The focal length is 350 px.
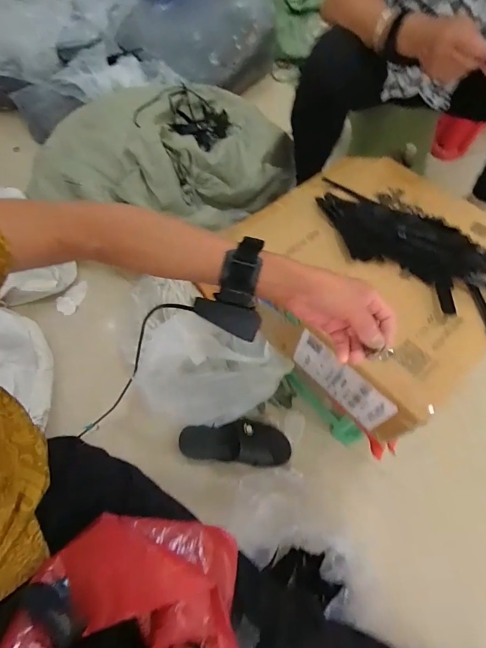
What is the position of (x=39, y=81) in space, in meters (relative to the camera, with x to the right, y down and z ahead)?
(-0.652, -0.778, 1.114)

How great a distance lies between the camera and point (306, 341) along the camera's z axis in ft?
1.66

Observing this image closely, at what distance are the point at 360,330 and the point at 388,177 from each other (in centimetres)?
40.8

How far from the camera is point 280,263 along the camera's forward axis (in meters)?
0.34

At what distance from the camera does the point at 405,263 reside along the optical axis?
534 millimetres

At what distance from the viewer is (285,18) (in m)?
1.52

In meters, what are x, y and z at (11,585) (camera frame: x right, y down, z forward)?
(-0.208, 0.234, 0.312)

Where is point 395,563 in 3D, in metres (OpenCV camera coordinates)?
(0.282, 0.446, 0.670)

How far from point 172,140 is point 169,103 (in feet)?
0.61

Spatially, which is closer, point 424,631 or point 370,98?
point 424,631

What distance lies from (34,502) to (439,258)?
586 mm

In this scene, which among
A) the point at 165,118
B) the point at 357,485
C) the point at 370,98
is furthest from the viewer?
the point at 165,118

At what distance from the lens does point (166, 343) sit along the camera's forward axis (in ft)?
2.35

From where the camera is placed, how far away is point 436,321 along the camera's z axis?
479 millimetres

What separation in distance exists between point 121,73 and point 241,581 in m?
1.34

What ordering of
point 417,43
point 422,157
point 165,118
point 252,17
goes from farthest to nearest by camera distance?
point 252,17 → point 422,157 → point 165,118 → point 417,43

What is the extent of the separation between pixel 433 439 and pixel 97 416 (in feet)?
2.33

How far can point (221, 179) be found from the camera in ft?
2.96

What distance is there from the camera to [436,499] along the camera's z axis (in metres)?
0.71

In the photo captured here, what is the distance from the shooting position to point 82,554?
0.34m

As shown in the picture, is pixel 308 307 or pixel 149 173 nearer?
pixel 308 307

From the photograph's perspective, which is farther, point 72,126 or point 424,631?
point 72,126

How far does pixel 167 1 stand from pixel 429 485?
1665mm
